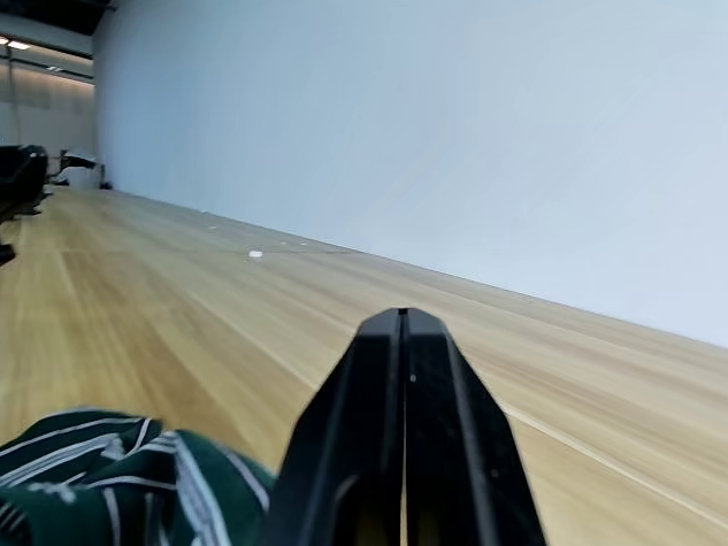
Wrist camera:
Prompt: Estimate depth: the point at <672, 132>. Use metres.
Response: 0.476 m

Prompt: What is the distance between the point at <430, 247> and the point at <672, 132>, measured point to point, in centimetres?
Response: 42.1 cm

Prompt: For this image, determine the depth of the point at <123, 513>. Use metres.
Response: 0.134 m

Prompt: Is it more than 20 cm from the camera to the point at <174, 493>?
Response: no

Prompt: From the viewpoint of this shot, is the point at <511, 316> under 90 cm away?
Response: yes

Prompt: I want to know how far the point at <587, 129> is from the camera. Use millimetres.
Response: 545 mm

